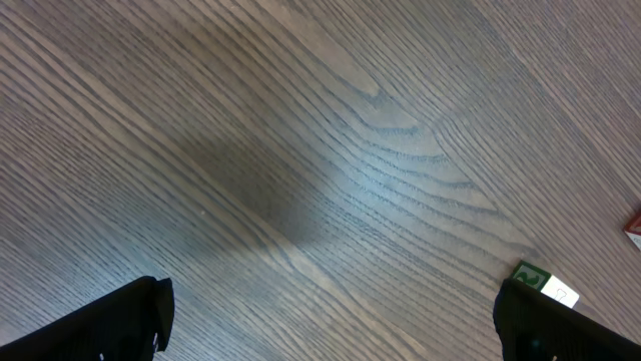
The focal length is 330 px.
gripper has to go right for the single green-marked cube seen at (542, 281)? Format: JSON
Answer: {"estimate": true}
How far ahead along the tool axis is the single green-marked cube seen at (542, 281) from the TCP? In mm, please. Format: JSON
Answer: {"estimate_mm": 111}
